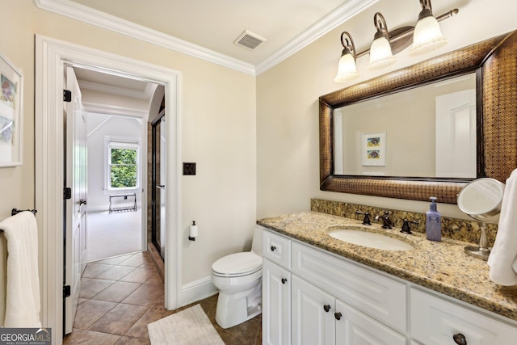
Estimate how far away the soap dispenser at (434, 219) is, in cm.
104.7
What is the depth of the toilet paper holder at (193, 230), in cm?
204.5
